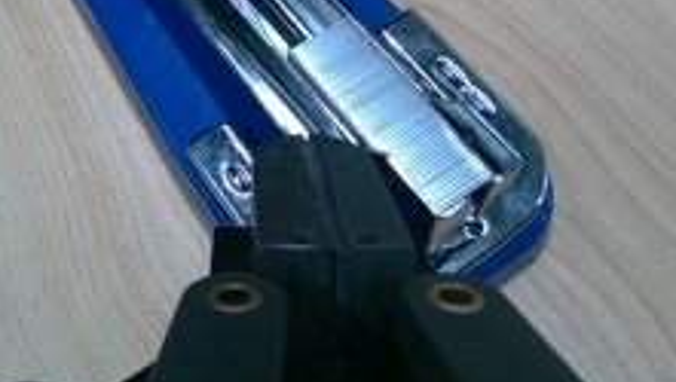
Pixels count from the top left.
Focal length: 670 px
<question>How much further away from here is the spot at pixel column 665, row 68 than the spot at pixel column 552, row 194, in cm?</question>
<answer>2.1</answer>
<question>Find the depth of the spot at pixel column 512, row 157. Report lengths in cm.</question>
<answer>12.1</answer>
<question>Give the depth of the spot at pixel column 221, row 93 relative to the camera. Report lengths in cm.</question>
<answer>12.6</answer>
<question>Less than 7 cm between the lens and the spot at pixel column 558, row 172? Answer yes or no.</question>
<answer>no</answer>
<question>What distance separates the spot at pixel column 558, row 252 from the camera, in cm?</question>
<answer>13.1</answer>
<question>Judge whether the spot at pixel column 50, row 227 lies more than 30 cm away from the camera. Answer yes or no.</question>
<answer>no</answer>
